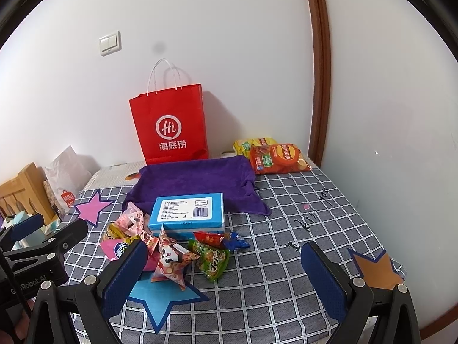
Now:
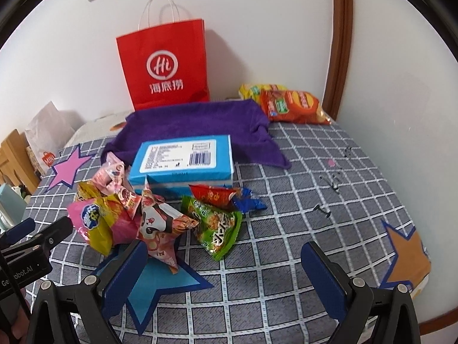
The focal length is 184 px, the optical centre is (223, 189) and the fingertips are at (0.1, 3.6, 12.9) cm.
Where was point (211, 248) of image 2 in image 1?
[208, 274]
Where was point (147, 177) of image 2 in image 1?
[163, 225]
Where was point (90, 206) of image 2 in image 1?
[122, 244]
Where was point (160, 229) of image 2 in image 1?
[174, 260]
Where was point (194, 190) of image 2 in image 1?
[196, 235]
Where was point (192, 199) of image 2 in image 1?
[195, 241]
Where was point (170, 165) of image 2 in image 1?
[179, 217]
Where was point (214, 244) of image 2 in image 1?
[210, 271]
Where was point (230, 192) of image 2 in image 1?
[221, 236]
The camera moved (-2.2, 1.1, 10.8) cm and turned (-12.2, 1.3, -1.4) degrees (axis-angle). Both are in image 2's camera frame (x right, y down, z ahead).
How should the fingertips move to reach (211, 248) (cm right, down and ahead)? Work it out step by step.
In image 1: (208, 274)
Lens distortion: too large to triangulate
Depth ≈ 21.3 cm
Right of the camera ≈ -1.5 cm
Down from the camera ≈ 7.1 cm
Offset = (right, down, depth) − fingertips = (-1.5, 7.1, 21.3) − (0.1, 3.6, 12.9) = (-1.6, 3.5, 8.4) cm
Between the fingers? no
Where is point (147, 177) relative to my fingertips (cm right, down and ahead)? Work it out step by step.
In image 1: (163, 225)
Lens distortion: small
With the camera's turn undone = (163, 225) rotated by (12.2, -1.3, 1.4) degrees = (159, 184)
Parallax in x = 159 − 147 = 12 px
Pixels from centre = 159 − 223 = -64 px
Depth = (focal length × move right − pixels from centre × move ahead) ÷ parallax = (184 × (-2.2) − (-64) × 10.8) ÷ 12 = (-404.8 − (-691.2)) ÷ 12 = 286.4 ÷ 12 = 23.9 cm
Right of the camera ≈ -10.5 cm
Down from the camera ≈ -1.6 cm
Offset = (right, down, depth) − fingertips = (-10.5, -1.6, 23.9) − (0.1, 3.6, 12.9) = (-10.6, -5.2, 11.0) cm
Between the fingers? no
